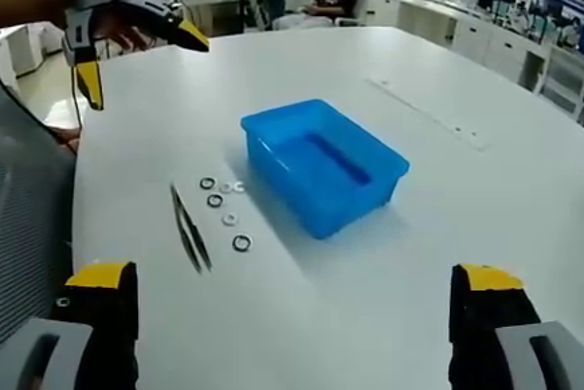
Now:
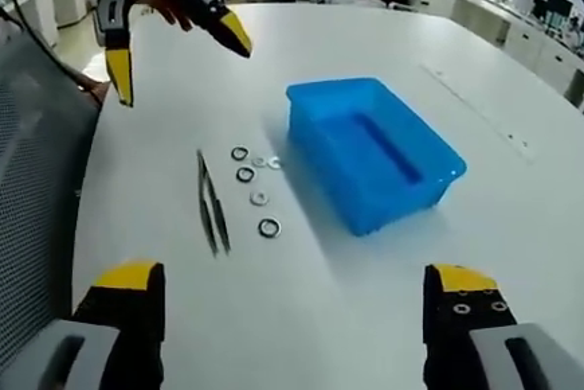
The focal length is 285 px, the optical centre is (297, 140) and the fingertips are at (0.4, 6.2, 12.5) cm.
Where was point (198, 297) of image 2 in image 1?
[188, 310]
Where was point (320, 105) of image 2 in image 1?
[272, 131]
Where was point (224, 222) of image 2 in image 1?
[202, 243]
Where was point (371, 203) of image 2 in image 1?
[328, 210]
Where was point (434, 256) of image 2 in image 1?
[393, 248]
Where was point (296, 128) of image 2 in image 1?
[253, 154]
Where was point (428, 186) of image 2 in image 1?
[377, 186]
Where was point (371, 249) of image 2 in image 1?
[333, 250]
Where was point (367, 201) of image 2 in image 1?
[324, 208]
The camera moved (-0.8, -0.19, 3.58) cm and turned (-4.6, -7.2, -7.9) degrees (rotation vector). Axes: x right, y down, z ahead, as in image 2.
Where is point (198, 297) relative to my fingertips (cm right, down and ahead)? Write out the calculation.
In image 1: (188, 310)
Lens distortion: too large to triangulate
Estimated depth ≈ 17.1 cm
Right of the camera ≈ -7.1 cm
Down from the camera ≈ 11.2 cm
Offset = (right, down, depth) − fingertips = (-7.1, 11.2, 17.1) − (0.4, 6.2, 12.5) = (-7.5, 5.0, 4.6) cm
Between the fingers? no
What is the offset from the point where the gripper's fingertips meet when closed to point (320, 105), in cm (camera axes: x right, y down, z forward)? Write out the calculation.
In image 1: (272, 131)
Lens distortion: small
With the camera's turn undone = (272, 131) rotated by (4.6, 7.2, 7.9) degrees = (311, 107)
Parallax in x = 311 − 320 = -9 px, too small to triangulate
Estimated depth ≈ 32.5 cm
Right of the camera = (x − centre x) × depth / focal length = (320 − 297) × 32.5 / 285 = 2.6 cm
Down from the camera = (y − centre y) × depth / focal length = (105 − 140) × 32.5 / 285 = -4.0 cm
Offset = (right, down, depth) − fingertips = (2.6, -4.0, 32.5) − (0.4, 6.2, 12.5) = (2.2, -10.2, 20.0) cm
Between the fingers? no
